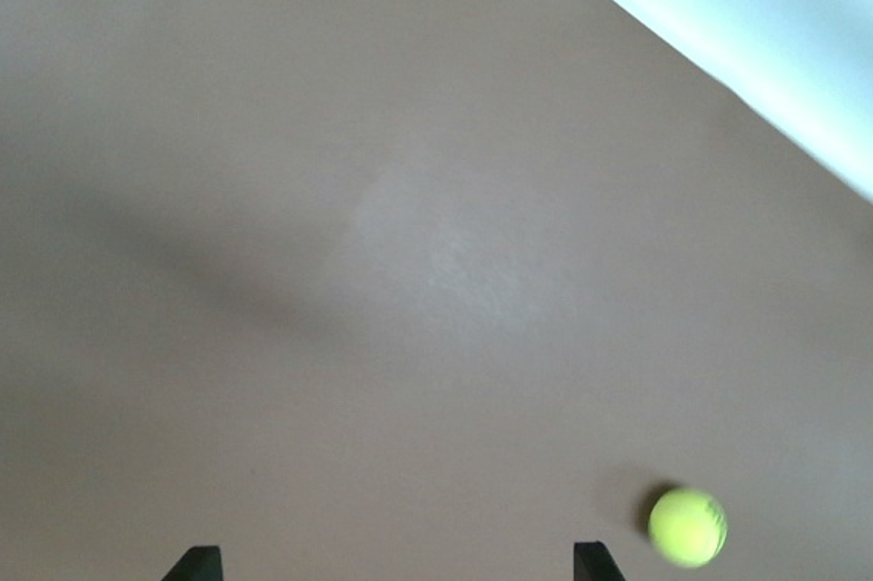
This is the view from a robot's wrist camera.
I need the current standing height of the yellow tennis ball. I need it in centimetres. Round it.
6 cm.

